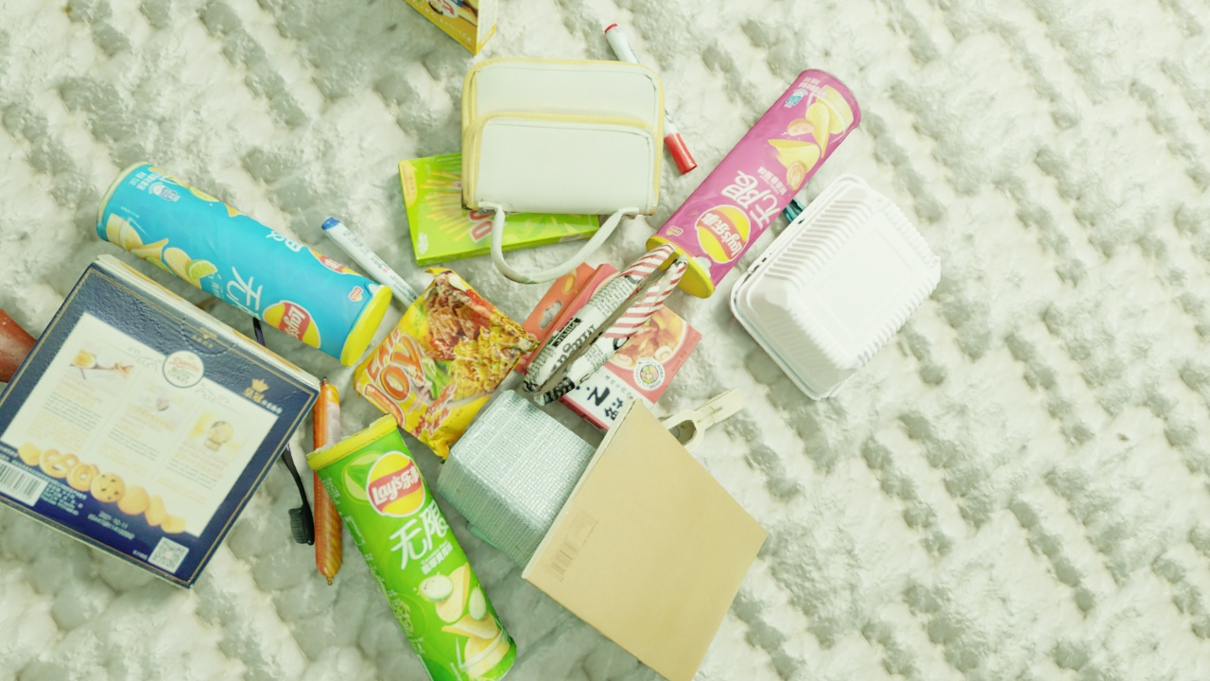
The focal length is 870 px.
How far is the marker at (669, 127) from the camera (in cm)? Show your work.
Edges: (608, 25), (689, 170)
Actual span across the view ≈ 14.7 cm
Apparent span = √((689 − 608)² + (170 − 25)²) = 166 px
Depth = focal length × actual span ÷ apparent span = 870 × 14.7 ÷ 166 = 77.0 cm
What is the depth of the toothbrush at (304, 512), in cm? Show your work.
Edges: (259, 322), (301, 544)
Actual span across the view ≈ 18.0 cm
Apparent span = √((301 − 259)² + (544 − 322)²) = 226 px
Depth = focal length × actual span ÷ apparent span = 870 × 18.0 ÷ 226 = 69.3 cm
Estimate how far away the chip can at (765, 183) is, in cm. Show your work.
Edges: (853, 95), (679, 287)
Actual span across the view ≈ 22.2 cm
Apparent span = √((853 − 679)² + (287 − 95)²) = 259 px
Depth = focal length × actual span ÷ apparent span = 870 × 22.2 ÷ 259 = 74.6 cm
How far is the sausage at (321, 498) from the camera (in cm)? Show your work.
Edges: (325, 380), (329, 583)
Actual span across the view ≈ 16.2 cm
Apparent span = √((329 − 325)² + (583 − 380)²) = 203 px
Depth = focal length × actual span ÷ apparent span = 870 × 16.2 ÷ 203 = 69.4 cm
